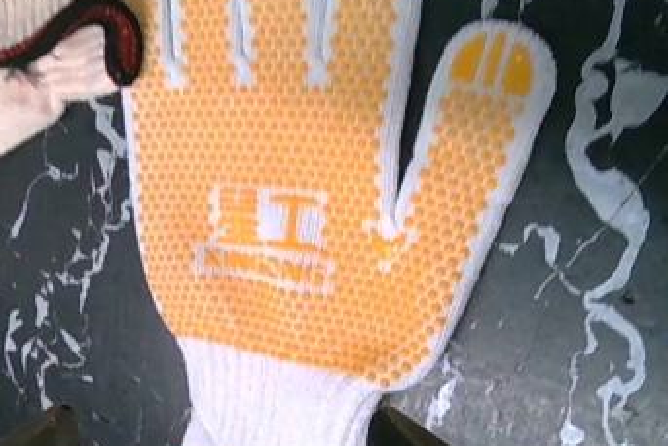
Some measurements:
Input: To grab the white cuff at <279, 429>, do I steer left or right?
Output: Right.
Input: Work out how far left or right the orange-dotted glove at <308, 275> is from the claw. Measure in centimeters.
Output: Right: 2.6 centimeters.
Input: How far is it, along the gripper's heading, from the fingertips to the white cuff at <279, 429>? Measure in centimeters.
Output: 6.4 centimeters.
